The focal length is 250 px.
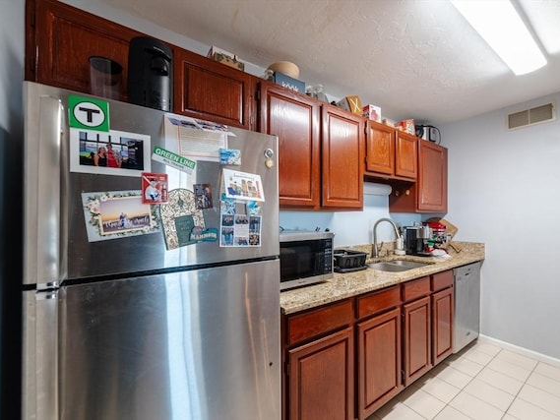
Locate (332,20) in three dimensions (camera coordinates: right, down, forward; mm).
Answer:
(292, -1066, 1408)

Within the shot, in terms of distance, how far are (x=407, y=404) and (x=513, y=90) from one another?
275cm

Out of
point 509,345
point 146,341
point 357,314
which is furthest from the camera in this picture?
point 509,345

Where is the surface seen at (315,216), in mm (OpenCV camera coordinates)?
(300, 59, 2128)

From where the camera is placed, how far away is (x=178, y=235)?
0.81 metres

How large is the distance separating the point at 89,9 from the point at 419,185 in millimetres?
2858

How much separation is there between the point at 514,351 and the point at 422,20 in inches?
122

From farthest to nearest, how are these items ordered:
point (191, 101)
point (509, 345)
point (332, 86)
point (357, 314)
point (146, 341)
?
point (509, 345), point (332, 86), point (357, 314), point (191, 101), point (146, 341)

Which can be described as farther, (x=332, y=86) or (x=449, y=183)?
(x=449, y=183)

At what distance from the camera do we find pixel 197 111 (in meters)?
1.27

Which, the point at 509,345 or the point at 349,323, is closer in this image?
the point at 349,323

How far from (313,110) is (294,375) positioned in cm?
156

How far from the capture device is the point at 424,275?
6.41 ft

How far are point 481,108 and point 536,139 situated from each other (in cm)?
56

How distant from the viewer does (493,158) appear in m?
2.67

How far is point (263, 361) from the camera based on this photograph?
1005mm

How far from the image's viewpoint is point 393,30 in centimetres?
147

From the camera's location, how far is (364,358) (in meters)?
1.53

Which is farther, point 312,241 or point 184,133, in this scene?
point 312,241

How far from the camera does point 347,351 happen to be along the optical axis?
1.44m

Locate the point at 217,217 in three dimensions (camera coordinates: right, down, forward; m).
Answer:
(-0.22, 0.03, 0.89)

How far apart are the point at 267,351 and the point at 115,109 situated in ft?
3.30

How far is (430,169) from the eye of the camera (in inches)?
108
